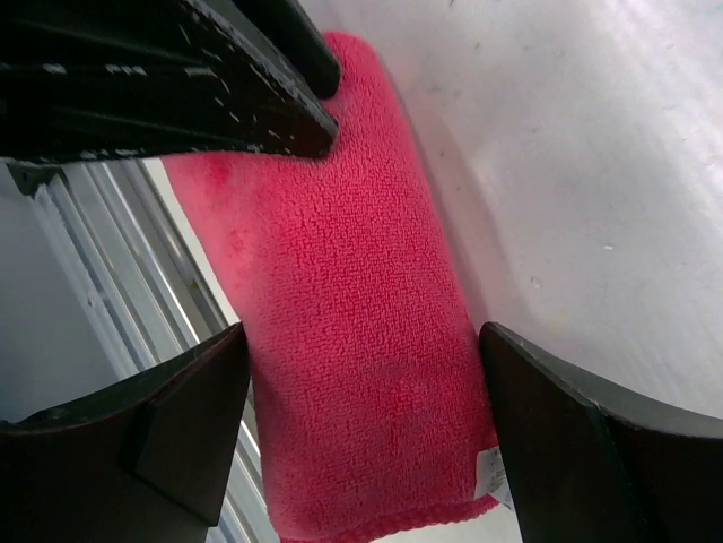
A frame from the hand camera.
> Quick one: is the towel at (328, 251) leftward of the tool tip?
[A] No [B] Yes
B
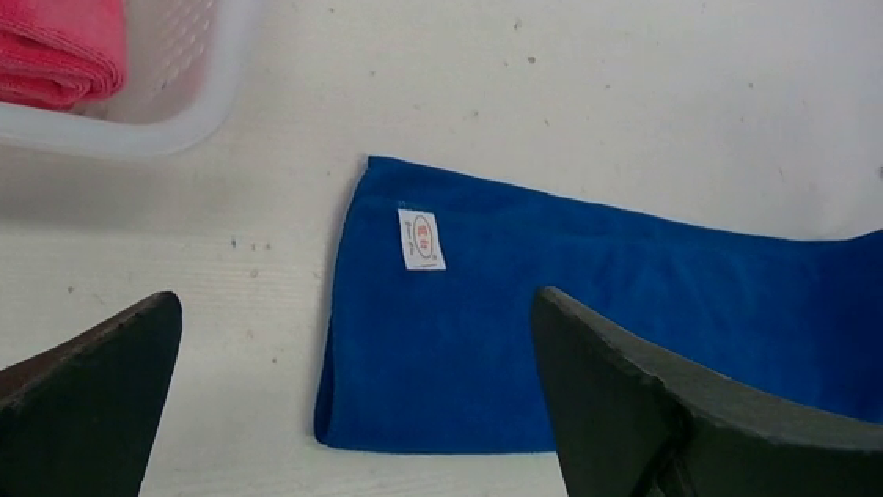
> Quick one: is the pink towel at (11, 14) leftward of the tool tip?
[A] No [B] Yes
B
